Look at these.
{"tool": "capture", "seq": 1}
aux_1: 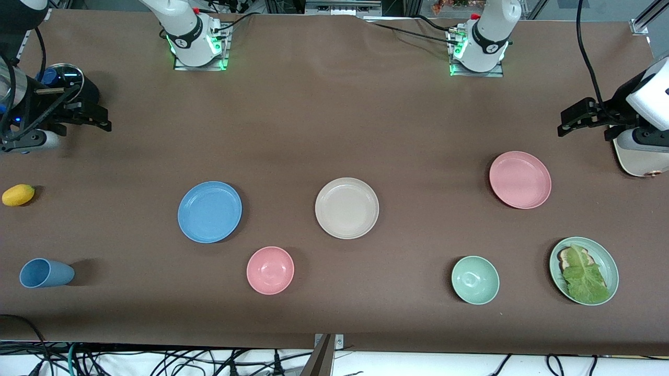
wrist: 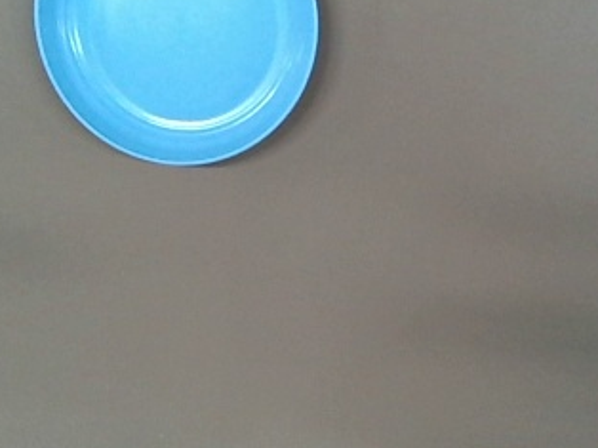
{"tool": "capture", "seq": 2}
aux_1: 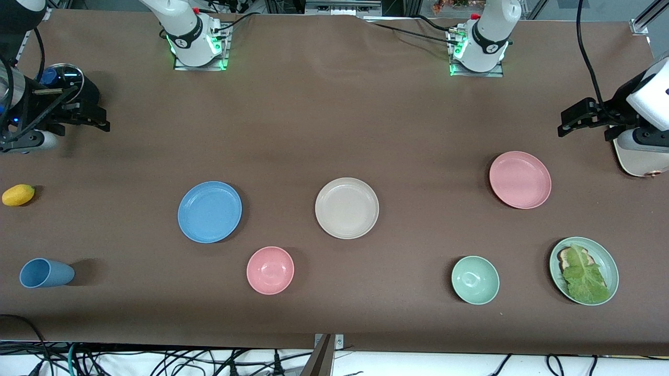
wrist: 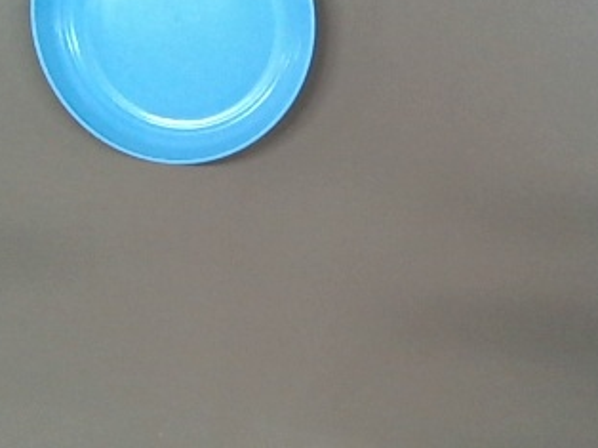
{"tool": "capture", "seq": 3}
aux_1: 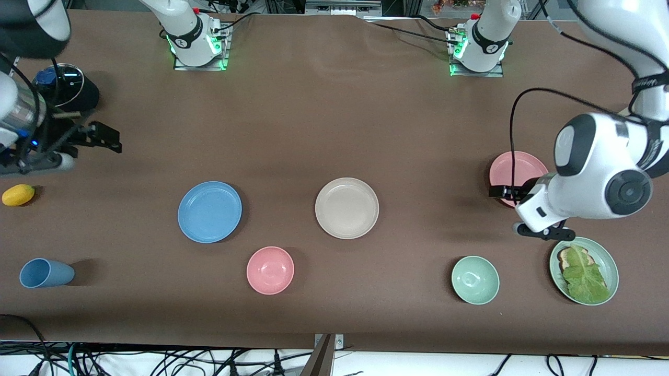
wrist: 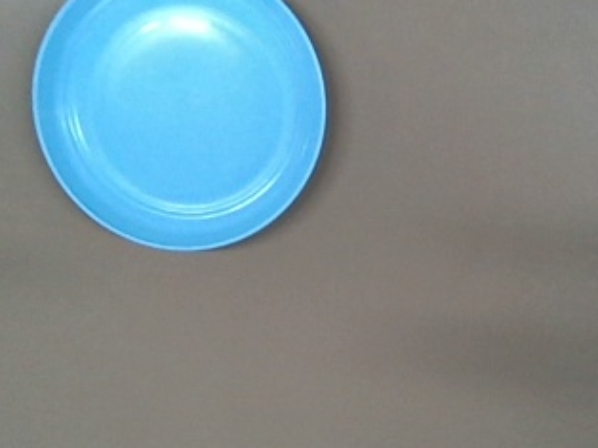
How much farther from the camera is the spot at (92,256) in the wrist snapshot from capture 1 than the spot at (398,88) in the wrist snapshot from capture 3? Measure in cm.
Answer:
8.2 cm
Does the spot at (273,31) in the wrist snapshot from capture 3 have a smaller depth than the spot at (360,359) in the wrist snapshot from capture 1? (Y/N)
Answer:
Y
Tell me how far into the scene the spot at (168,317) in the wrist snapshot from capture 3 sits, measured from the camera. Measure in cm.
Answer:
about 55.5 cm
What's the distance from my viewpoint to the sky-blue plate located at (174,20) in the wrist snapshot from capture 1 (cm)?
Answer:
about 52.6 cm
